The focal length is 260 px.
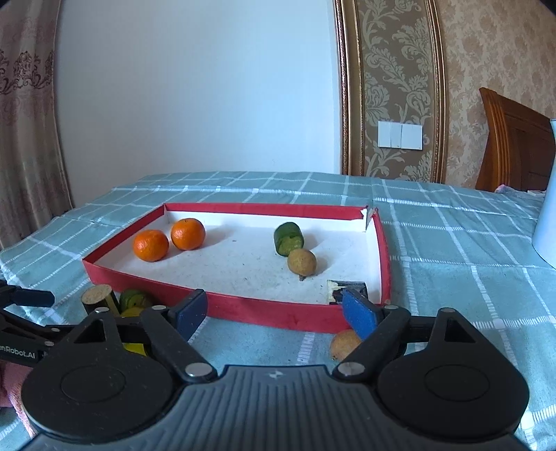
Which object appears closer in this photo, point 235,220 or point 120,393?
point 120,393

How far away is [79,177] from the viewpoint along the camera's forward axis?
3.109 ft

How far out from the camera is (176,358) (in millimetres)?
56

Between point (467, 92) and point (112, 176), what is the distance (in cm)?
153.9

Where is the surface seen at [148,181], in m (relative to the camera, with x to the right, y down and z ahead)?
(-0.393, -0.156, 0.725)

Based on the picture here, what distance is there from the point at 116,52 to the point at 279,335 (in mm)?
1193

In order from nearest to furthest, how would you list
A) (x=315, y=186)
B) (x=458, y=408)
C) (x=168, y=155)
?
1. (x=458, y=408)
2. (x=315, y=186)
3. (x=168, y=155)

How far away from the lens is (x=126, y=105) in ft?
2.744

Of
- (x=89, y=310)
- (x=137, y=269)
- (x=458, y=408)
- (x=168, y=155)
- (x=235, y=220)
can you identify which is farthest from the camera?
(x=168, y=155)

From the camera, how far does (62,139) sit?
868 millimetres

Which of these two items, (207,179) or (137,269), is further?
(207,179)

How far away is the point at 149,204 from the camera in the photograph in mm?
518

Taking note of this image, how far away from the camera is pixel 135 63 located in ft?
2.501

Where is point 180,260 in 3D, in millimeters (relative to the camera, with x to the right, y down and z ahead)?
(-115, 35, 297)

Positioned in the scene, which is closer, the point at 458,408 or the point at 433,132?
the point at 458,408

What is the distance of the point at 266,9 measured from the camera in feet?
2.217

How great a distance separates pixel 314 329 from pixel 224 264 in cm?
13.9

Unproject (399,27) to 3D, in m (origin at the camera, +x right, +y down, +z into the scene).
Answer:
(0.426, -0.704, 0.610)

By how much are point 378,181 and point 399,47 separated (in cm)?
54.7

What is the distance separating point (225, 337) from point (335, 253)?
162 millimetres

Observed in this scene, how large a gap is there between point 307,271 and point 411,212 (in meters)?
0.264

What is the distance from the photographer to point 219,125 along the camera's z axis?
2.861ft

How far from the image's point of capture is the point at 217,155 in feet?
3.017
